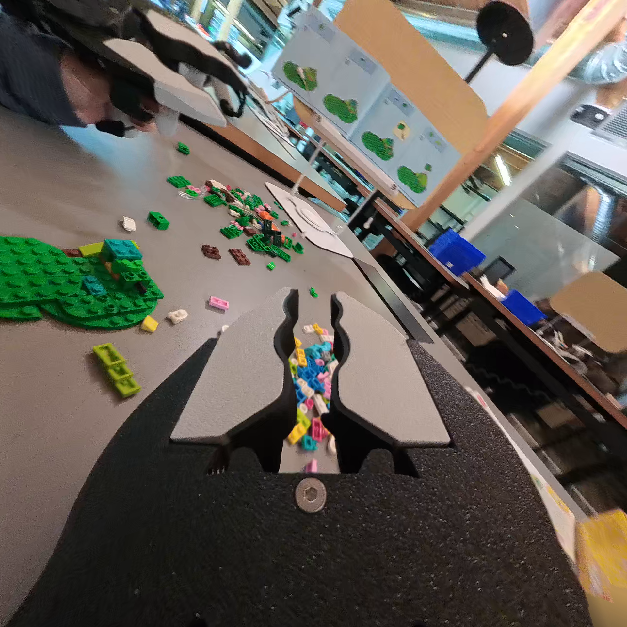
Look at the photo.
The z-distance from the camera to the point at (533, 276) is three hundred twenty-nine centimetres.
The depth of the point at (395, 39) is forty-seven centimetres.
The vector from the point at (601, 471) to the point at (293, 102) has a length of two hundred eleven centimetres.
